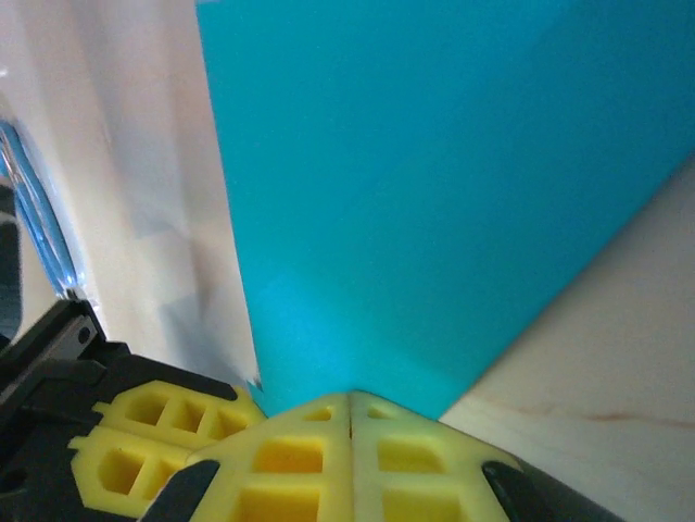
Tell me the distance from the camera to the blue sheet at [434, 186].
59 millimeters
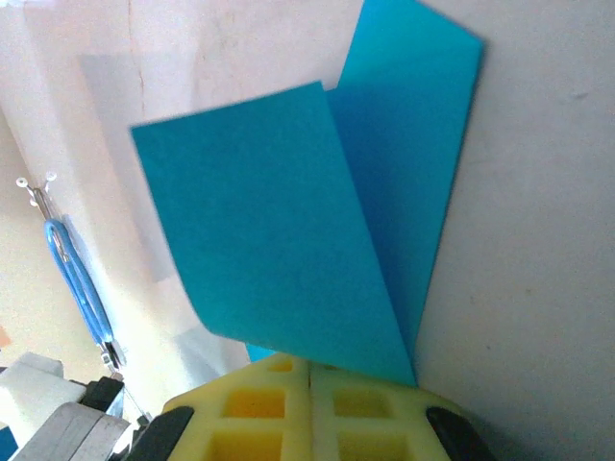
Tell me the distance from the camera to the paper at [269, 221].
58 millimeters
